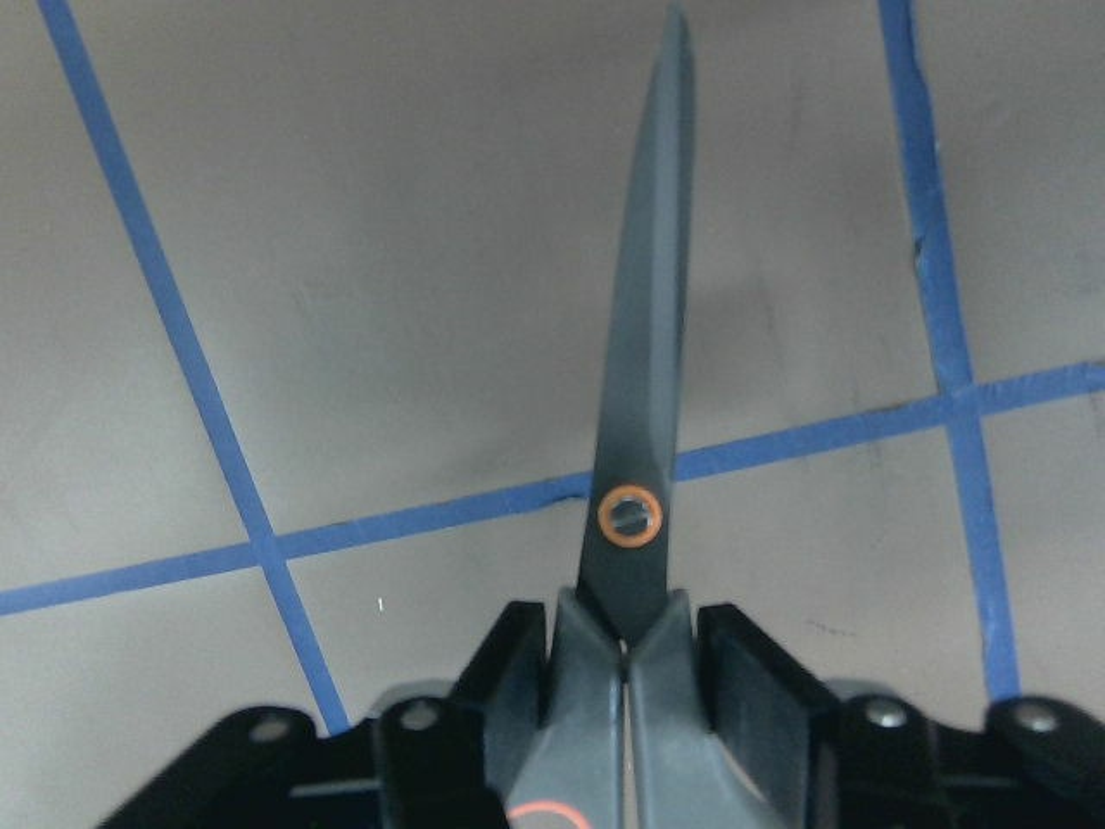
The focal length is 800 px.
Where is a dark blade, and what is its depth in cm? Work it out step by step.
Position in the image: (624, 579)
Endpoints: (612, 323), (683, 327)
Apparent span = sqrt((683 - 612)^2 + (327 - 323)^2) = 71 px
Real span ≈ 1.3 cm
Depth = focal length * real span / apparent span = 800 * 1.3 / 71 = 14.6 cm
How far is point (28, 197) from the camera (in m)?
0.268
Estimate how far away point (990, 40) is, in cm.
22.2
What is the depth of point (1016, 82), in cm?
22.4
